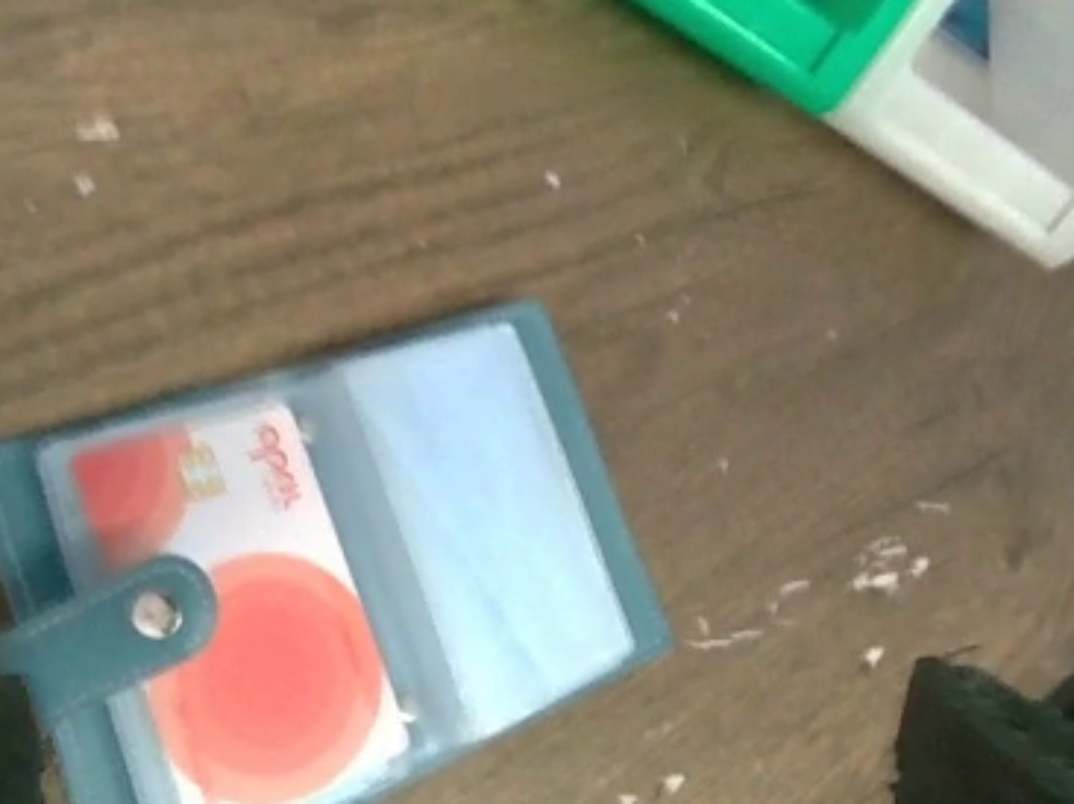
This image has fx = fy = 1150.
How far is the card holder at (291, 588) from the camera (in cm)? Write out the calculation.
True size ≈ 10.0 cm
Opposite edges: (232, 386), (389, 787)
Size in the image = sqrt((389 - 232)^2 + (787 - 386)^2) = 431 px
Depth = focal length * true size / size in the image = 1150 * 10.0 / 431 = 26.7 cm
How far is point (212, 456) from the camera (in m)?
0.27
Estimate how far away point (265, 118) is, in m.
0.32
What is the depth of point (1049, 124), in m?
0.46
